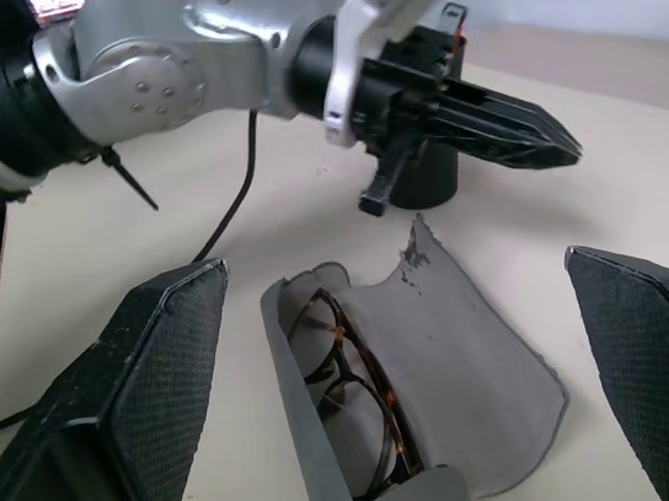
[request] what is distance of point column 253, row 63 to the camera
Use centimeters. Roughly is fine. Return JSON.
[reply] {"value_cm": 24}
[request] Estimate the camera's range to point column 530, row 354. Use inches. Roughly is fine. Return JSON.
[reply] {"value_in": 10}
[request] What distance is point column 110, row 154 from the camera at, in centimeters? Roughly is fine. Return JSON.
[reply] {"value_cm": 28}
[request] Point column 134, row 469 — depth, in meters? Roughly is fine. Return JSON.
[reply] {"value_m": 0.06}
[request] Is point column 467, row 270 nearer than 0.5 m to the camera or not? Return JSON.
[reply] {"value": true}
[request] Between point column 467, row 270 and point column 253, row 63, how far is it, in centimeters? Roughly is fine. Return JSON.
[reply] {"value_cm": 17}
